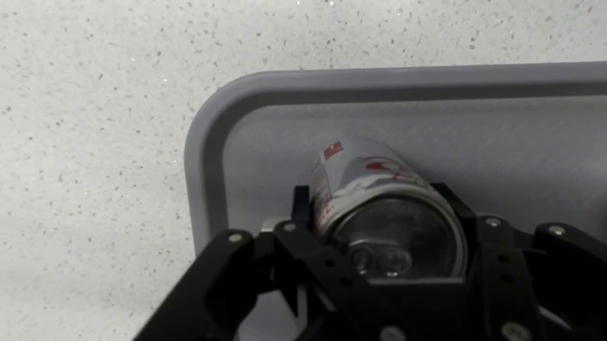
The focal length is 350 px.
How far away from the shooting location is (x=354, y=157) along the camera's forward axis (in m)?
0.172

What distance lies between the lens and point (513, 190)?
23.2 centimetres

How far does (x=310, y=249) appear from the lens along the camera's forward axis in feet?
0.344

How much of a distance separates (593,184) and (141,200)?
0.996ft

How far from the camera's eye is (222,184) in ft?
0.753

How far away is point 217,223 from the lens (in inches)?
9.02

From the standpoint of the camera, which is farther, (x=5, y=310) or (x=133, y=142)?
(x=5, y=310)

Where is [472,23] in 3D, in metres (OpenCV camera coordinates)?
(0.099, -0.086, 0.207)

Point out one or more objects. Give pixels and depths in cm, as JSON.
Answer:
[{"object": "can", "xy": [374, 184], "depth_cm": 13.5}]

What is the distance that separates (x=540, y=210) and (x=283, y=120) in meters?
0.184

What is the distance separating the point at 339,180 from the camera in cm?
15.4

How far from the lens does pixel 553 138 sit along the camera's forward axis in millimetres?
223

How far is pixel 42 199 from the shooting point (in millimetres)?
236

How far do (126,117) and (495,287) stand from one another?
221 millimetres

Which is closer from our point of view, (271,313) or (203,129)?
(203,129)

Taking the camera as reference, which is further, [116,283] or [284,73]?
[116,283]

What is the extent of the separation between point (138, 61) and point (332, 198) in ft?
0.508

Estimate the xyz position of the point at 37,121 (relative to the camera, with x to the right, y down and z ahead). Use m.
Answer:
(-0.173, -0.029, 0.223)
